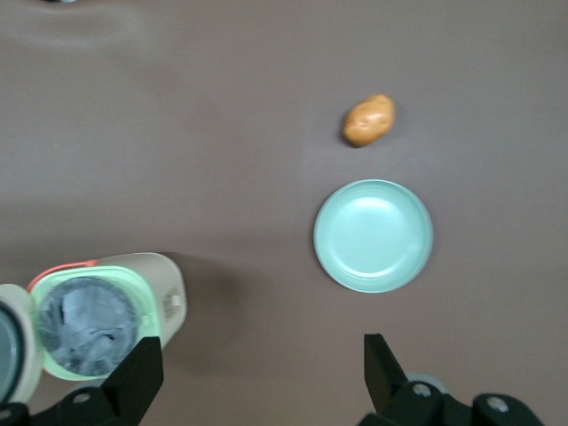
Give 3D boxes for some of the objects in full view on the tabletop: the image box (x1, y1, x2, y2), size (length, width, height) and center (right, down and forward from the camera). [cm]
1. light blue plate: [314, 179, 433, 293], [19.9, 19.4, 1.8], [15.6, 4.2, 60.4] cm

